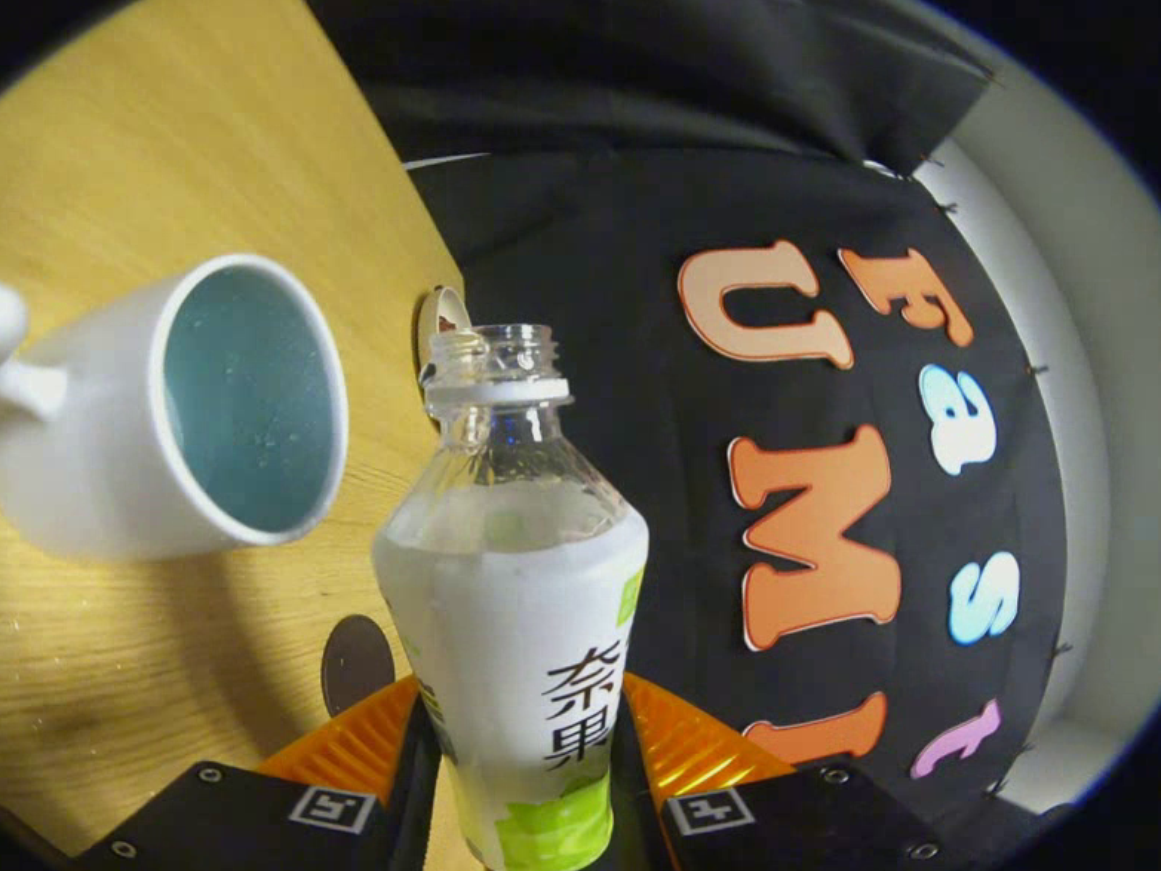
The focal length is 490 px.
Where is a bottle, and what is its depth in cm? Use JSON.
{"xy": [513, 536], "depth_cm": 8.4}
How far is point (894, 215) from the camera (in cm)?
81.4
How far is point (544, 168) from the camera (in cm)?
84.9
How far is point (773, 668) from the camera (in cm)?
63.2
